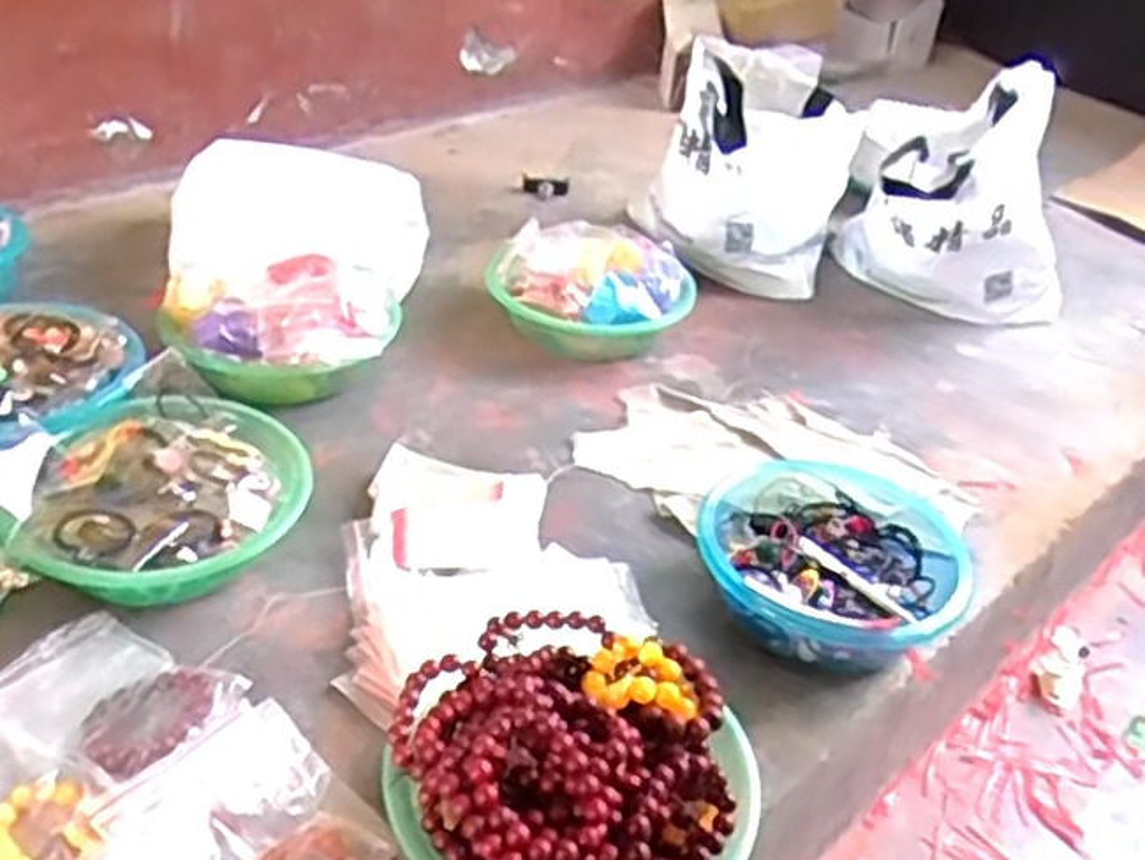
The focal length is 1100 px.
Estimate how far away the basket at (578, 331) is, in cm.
127.4
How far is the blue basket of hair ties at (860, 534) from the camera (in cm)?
96.0
